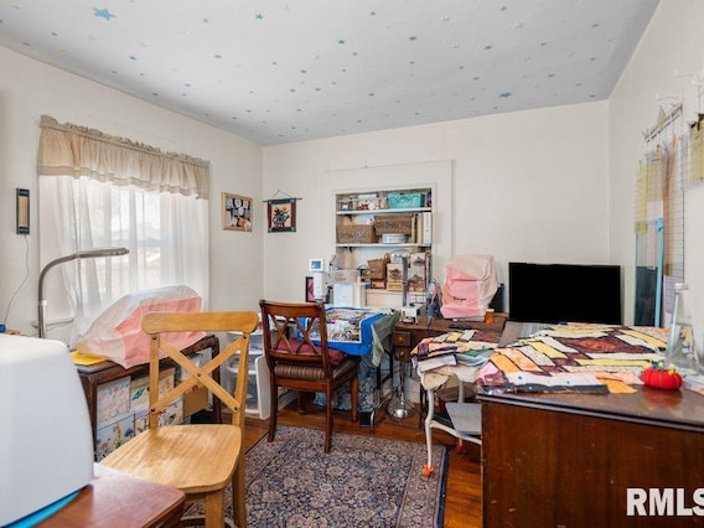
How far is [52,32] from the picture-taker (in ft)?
5.89

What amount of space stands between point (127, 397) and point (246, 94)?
2.00 meters

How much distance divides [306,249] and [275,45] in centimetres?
199

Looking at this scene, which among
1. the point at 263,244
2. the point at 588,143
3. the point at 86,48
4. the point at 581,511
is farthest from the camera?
the point at 263,244

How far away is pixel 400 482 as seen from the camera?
201cm

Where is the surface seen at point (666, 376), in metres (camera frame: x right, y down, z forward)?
(0.70, 0.25, 0.85)

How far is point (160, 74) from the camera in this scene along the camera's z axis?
7.32 feet

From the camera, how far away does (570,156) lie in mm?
2783

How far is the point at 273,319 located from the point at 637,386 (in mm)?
1961

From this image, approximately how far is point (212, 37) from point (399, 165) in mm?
1819

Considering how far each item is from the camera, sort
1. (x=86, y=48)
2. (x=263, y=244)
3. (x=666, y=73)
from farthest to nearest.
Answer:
(x=263, y=244) → (x=86, y=48) → (x=666, y=73)

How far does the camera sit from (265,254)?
3.84m

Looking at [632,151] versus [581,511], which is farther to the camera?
[632,151]

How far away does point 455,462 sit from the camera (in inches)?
86.7

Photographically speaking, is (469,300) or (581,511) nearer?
(581,511)

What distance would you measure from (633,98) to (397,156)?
5.52 feet

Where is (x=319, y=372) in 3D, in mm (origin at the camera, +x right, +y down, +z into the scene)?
(-210, 690, 2388)

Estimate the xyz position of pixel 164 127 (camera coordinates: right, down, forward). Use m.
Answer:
(-1.39, -1.01, 2.76)

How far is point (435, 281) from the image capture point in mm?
3095

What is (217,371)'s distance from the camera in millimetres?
2775

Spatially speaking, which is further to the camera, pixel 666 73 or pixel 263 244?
pixel 263 244

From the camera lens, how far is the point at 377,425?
8.84 ft

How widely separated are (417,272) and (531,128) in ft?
4.59
